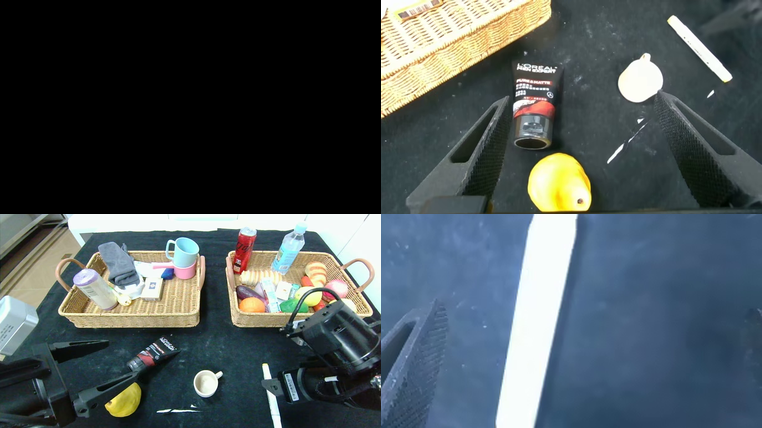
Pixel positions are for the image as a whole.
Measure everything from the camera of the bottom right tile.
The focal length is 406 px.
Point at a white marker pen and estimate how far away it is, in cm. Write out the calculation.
Pixel: (539, 308)
Endpoints: (516, 303), (559, 311)
Size in the image = sqrt((559 - 516)^2 + (311 - 303)^2) = 44 px
Physical size: about 1.8 cm
Distance = focal length * physical size / size in the image = 406 * 1.8 / 44 = 16.6 cm
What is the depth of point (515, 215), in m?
0.154
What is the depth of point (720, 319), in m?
0.168
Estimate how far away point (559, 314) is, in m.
0.171
